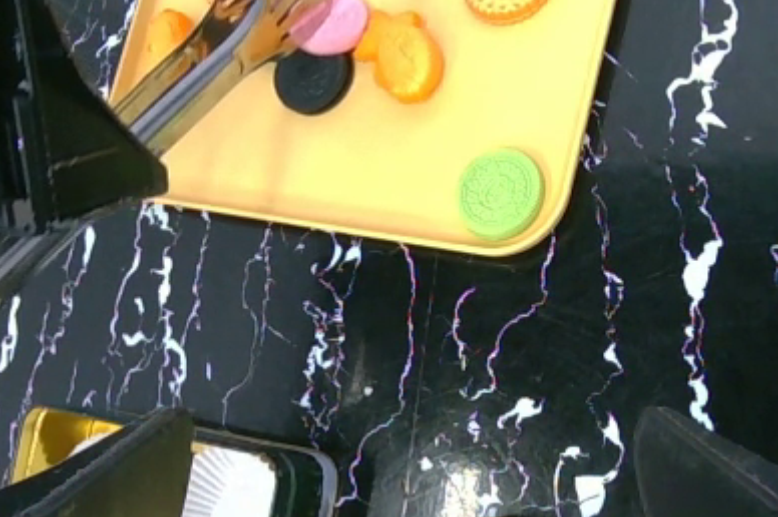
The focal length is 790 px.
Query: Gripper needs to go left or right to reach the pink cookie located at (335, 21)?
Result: left
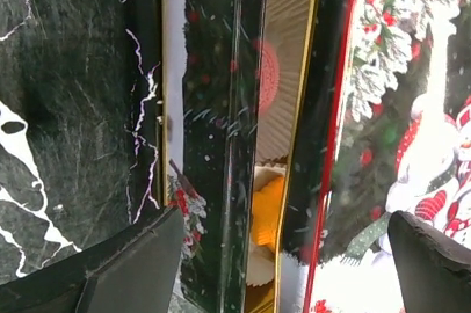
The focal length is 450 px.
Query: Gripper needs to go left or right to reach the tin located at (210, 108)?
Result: left
